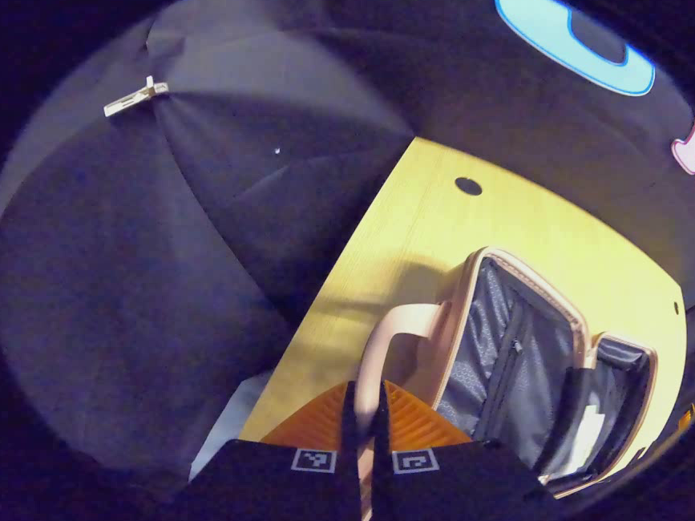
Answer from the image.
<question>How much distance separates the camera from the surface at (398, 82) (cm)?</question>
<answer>38.3 centimeters.</answer>
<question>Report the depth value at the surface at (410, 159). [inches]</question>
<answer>18.5 inches.</answer>
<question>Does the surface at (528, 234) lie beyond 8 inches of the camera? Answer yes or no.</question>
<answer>Yes.</answer>
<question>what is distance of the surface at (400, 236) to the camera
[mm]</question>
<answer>366 millimeters.</answer>
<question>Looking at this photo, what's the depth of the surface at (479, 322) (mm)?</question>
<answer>247 millimeters.</answer>
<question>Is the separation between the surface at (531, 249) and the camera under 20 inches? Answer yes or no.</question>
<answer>Yes.</answer>
